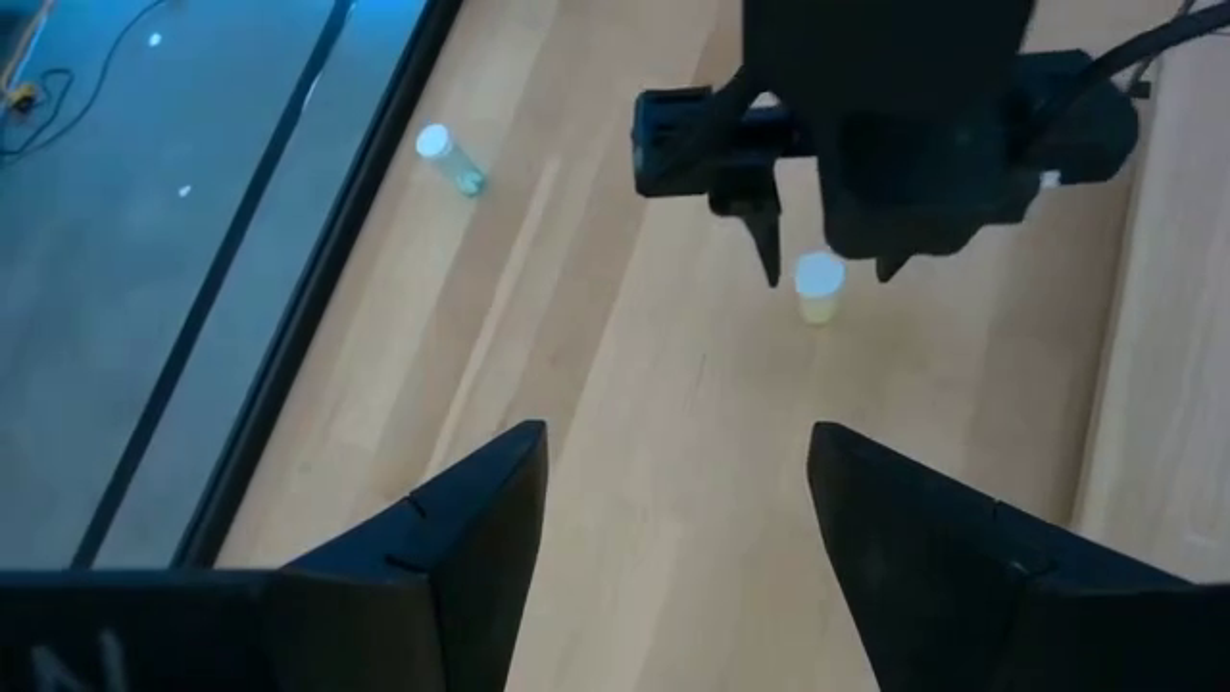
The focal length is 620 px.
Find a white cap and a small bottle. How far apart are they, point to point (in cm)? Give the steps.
White cap: at (813, 262), depth: about 34.6 cm
Small bottle: at (437, 147), depth: about 44.7 cm
Gap across the image: about 25.9 cm
Depth gap = 44.7 - 34.6 = 10.1 cm
Straight-line distance = sqrt(gap across the image^2 + depth gap^2) = sqrt(25.9^2 + 10.1^2) = 27.8 cm
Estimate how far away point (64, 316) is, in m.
1.955
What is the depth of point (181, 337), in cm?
175.7
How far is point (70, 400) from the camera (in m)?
1.846
